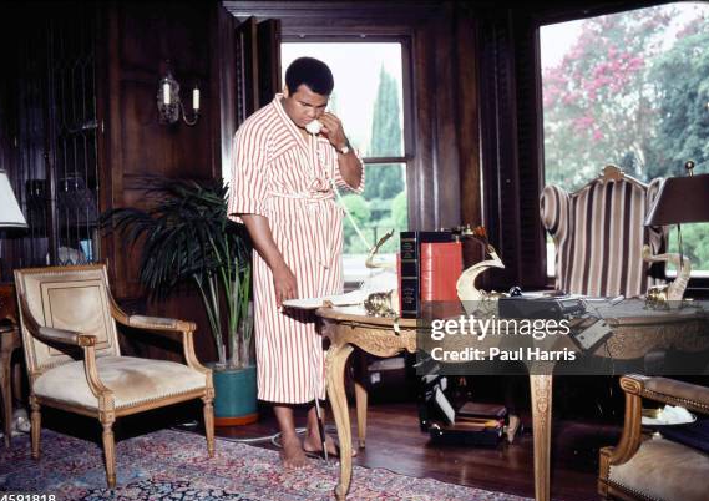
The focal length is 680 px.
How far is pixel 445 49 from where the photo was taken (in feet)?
14.0

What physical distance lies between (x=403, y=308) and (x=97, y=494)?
4.65 ft

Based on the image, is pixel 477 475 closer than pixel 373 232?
Yes

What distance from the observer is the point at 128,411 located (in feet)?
9.19

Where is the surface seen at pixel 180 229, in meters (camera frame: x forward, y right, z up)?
(3.54, -0.90, 0.11)

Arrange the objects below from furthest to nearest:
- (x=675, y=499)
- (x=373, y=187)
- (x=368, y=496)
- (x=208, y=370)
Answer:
(x=373, y=187)
(x=208, y=370)
(x=368, y=496)
(x=675, y=499)

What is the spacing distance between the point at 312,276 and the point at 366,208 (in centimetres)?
376

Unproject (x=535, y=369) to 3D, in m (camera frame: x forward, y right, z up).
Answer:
(2.05, 0.54, -0.35)

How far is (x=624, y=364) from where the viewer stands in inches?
132

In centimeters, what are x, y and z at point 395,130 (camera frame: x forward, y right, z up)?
(451, 27, 79)

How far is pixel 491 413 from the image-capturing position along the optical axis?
324 centimetres

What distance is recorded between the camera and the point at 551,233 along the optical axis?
3418 millimetres

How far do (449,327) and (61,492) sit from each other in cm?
167

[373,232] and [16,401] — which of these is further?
[373,232]

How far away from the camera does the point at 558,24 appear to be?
4.09 meters

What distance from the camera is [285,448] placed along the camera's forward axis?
9.56 feet

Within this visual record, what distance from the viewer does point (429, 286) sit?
220cm

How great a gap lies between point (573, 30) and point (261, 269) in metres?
3.19

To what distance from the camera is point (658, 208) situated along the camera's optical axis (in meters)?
2.81

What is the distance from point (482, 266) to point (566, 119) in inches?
131

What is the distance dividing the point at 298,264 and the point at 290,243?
96 millimetres

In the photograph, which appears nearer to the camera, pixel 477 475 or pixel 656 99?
pixel 477 475

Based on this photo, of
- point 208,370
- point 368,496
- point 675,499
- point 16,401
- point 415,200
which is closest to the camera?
point 675,499
